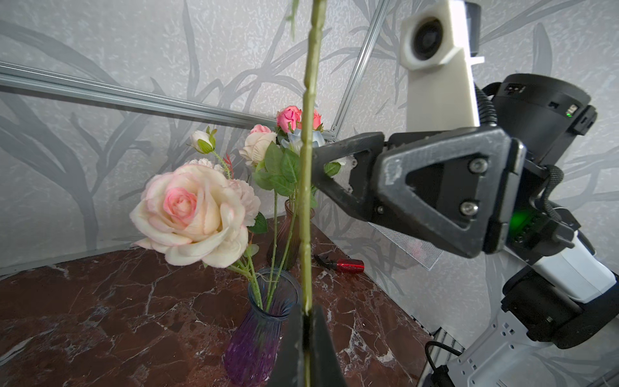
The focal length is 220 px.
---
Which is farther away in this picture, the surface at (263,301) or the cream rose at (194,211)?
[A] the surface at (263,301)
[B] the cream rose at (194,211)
A
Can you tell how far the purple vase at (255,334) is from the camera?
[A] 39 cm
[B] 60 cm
A
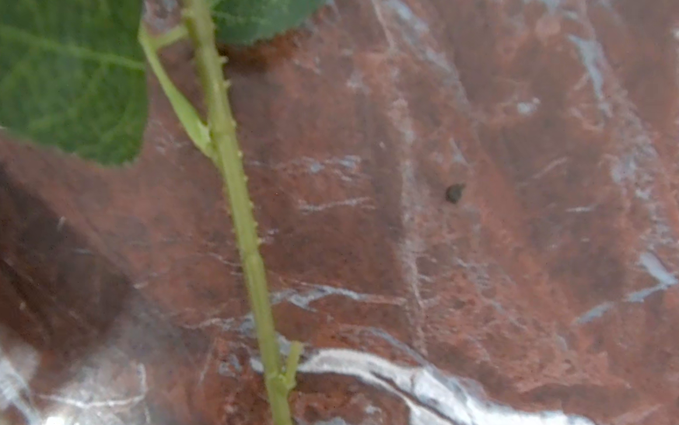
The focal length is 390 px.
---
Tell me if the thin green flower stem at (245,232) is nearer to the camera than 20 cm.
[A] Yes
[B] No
A
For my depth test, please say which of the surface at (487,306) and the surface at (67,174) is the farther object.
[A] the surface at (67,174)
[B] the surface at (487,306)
B
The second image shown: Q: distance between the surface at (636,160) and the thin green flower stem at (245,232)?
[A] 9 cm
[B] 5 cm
A
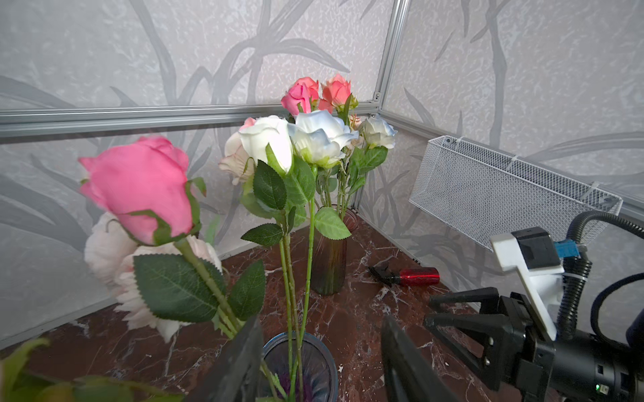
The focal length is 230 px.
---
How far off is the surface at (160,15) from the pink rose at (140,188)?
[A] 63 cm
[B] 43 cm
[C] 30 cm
B
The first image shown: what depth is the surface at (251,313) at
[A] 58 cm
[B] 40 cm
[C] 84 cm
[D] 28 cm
B
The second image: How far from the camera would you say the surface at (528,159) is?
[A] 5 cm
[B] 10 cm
B
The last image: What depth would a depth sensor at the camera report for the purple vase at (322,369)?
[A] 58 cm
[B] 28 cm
B
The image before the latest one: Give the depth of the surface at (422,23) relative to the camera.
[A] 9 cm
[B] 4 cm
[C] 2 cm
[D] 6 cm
A
